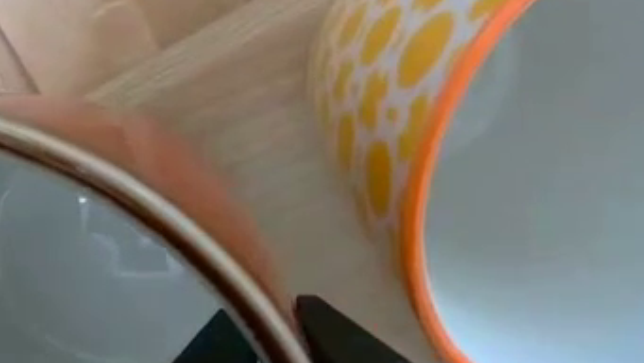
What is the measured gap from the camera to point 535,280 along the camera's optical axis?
0.142 metres

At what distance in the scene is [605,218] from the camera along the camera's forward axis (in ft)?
0.510

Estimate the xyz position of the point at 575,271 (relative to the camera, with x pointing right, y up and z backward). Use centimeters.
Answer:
(5.5, -2.0, -14.4)

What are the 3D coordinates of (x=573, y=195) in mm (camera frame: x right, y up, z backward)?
(62, -4, -166)

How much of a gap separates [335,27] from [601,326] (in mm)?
87

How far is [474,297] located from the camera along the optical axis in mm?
128

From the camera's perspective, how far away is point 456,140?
0.209 metres

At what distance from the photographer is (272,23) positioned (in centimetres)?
18.3

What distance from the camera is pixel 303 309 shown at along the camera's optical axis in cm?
10.0

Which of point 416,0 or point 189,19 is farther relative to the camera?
point 189,19

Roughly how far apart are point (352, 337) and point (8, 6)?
17.9cm

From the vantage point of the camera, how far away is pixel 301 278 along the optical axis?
0.702 ft

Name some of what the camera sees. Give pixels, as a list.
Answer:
- yellow-dotted mug [569, 154]

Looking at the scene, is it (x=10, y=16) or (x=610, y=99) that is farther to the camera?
(x=10, y=16)

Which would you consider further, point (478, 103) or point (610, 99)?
point (478, 103)

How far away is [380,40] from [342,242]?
11.1 cm

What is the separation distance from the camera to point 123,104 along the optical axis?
18.1 centimetres

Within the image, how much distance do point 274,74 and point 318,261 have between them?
0.218 ft
